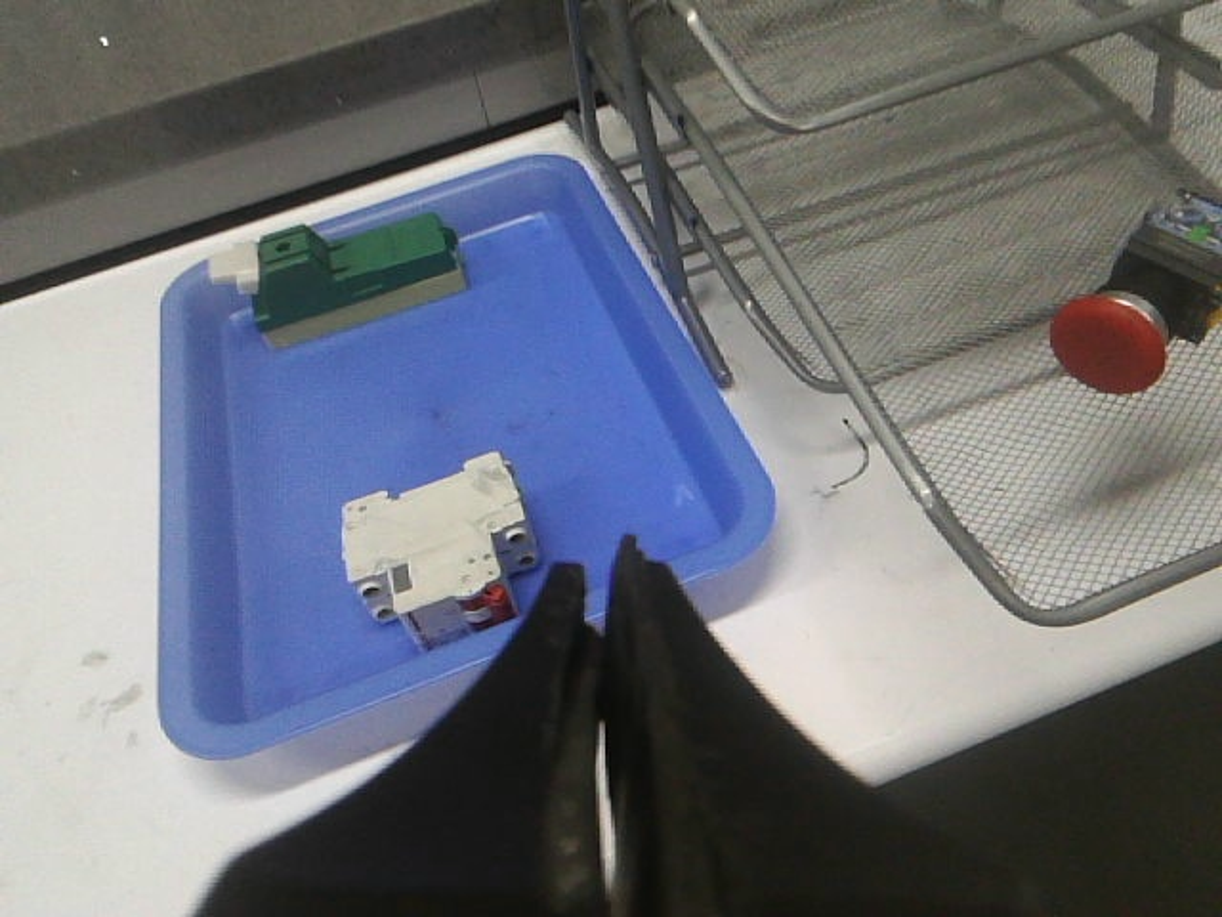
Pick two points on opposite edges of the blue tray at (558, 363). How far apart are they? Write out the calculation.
Physical size ≈ 25.6 cm
Opposite edges: (161, 532), (687, 341)
Apparent size = √((687 − 161)² + (532 − 341)²) = 560 px
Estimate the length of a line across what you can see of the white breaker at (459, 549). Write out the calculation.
Physical size ≈ 7.5 cm
Opposite edges: (355, 586), (530, 525)
Apparent size = √((530 − 355)² + (586 − 525)²) = 185 px
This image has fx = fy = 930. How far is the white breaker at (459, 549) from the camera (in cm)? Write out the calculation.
Distance = focal length × physical size ÷ apparent size = 930 × 7.5 ÷ 185 = 37.7 cm
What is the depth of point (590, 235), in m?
0.528
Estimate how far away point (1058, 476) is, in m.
0.402
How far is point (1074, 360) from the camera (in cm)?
32.5
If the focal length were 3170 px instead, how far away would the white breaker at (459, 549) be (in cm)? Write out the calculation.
Distance = focal length × physical size ÷ apparent size = 3170 × 7.5 ÷ 185 = 128.5 cm
